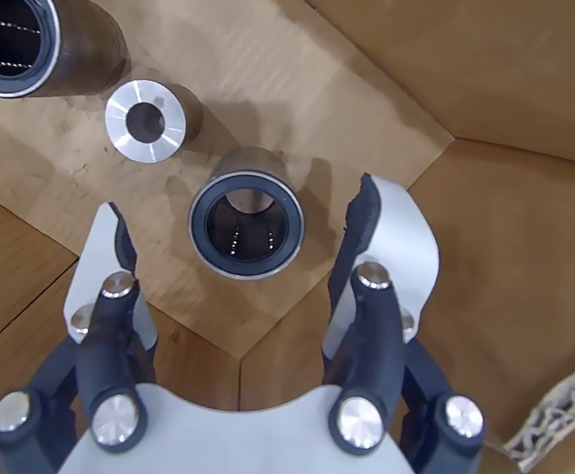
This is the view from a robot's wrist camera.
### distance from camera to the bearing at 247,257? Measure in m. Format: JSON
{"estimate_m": 0.147}

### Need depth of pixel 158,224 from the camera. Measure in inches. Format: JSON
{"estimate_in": 8.2}

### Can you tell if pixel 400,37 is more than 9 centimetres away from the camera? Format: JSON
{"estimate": true}

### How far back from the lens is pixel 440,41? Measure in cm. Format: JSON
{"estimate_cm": 11.3}

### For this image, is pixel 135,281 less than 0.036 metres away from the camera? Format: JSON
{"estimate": false}

